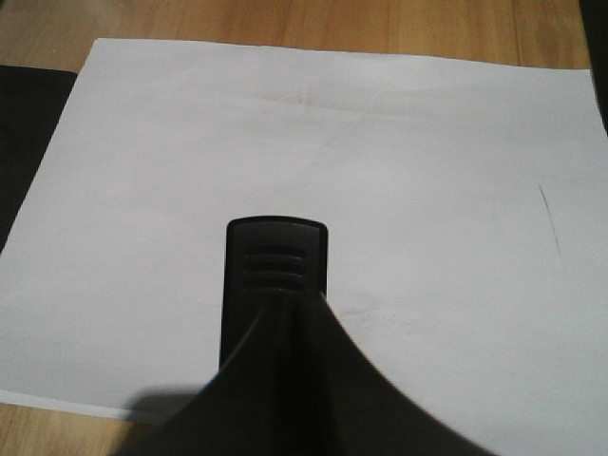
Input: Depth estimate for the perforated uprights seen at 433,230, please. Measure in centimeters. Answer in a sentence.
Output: The camera can't see the perforated uprights from here.
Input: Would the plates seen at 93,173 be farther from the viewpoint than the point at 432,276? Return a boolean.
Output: This photo doesn't show any plates.
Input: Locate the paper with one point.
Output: 380,142
